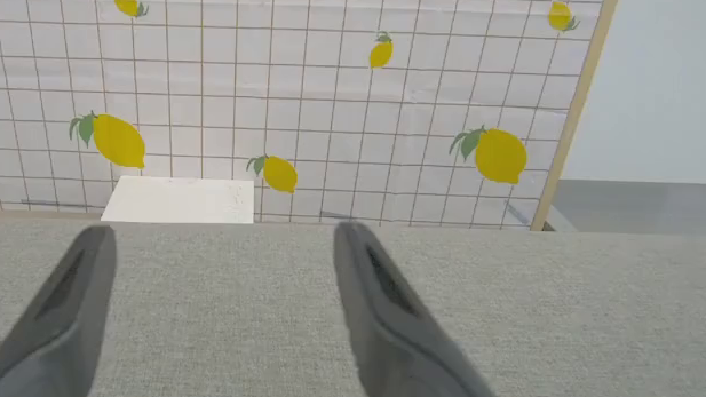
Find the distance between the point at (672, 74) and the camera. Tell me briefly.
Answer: Approximately 1.141 metres.
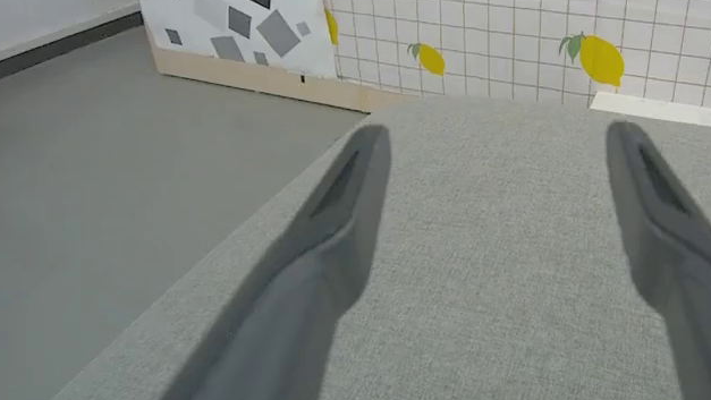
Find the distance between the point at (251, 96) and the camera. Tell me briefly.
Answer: Approximately 1.415 metres.
